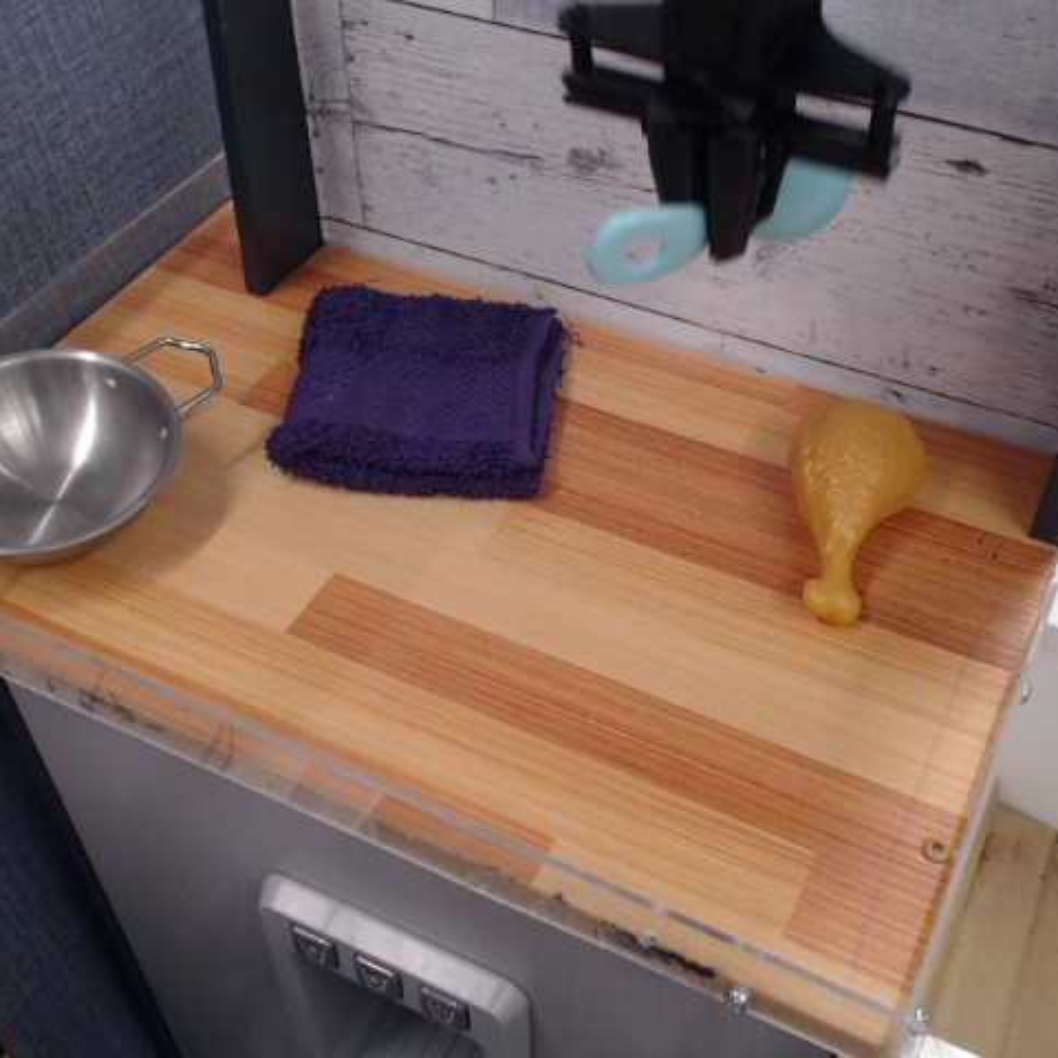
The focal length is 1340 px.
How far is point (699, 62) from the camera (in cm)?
36.1
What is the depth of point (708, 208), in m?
0.419
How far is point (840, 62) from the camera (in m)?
0.358
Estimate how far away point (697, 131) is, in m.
0.383
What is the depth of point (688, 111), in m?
0.381
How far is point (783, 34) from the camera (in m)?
0.365
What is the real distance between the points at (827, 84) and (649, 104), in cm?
5.2
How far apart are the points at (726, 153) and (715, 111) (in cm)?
1.3
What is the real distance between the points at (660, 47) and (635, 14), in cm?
1.7
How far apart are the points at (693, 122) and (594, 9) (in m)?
0.043
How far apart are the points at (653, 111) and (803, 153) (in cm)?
4.4
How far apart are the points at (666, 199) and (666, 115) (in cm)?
3.1
